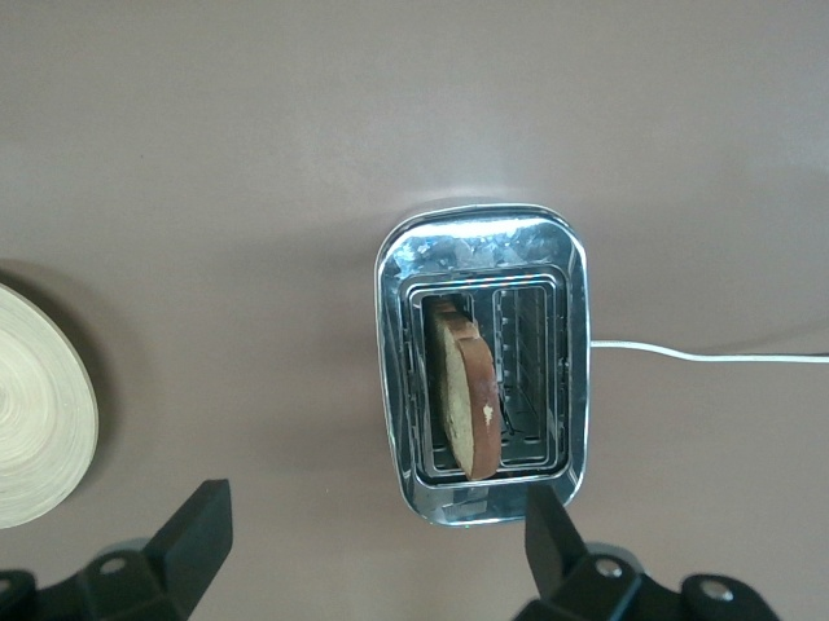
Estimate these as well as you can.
**How much more must the gripper move forward for its fingers to be level with the bread at (466, 401)? Roughly is fine. Say it as you would aloud.**
sixteen centimetres

**Which way is the bread at (466, 401) from the gripper, left or right?**
right

